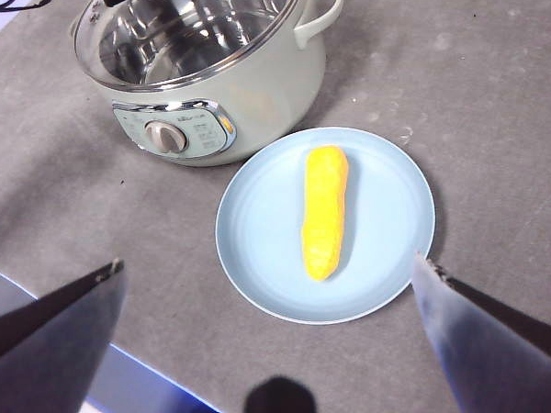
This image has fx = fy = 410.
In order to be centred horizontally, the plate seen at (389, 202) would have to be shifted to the left.
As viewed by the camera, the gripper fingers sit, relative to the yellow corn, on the left.
